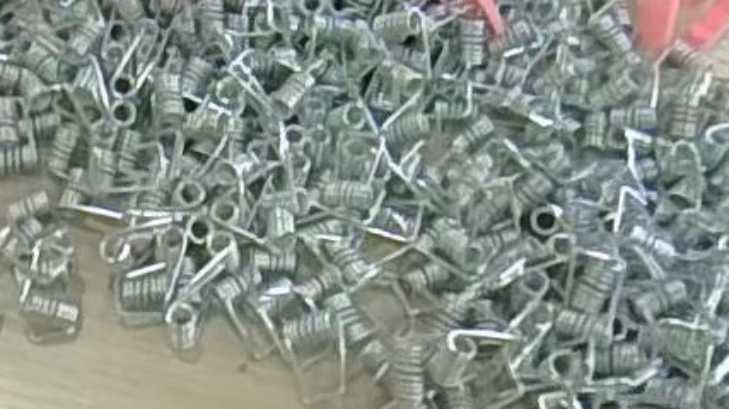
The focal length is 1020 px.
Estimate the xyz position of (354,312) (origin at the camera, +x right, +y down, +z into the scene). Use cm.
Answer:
(-0.3, 2.8, 26.9)

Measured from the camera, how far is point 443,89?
312mm

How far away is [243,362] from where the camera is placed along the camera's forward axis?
0.870 ft

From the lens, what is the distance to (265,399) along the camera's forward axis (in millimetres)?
262

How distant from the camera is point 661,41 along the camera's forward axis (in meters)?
0.339

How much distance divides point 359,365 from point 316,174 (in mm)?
56

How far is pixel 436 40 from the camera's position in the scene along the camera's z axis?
0.312 meters

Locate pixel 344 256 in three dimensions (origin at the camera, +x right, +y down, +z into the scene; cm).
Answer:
(-0.6, 1.4, 27.7)

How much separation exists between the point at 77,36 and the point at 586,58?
6.21 inches

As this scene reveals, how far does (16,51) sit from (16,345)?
8.9cm

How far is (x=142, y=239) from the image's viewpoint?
0.885ft

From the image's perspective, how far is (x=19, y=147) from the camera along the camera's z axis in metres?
0.279

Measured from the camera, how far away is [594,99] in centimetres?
32.2

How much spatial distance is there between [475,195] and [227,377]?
3.32 inches

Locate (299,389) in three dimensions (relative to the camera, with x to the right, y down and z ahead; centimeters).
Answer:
(-1.7, 4.7, 26.3)

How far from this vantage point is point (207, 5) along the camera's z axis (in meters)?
0.300
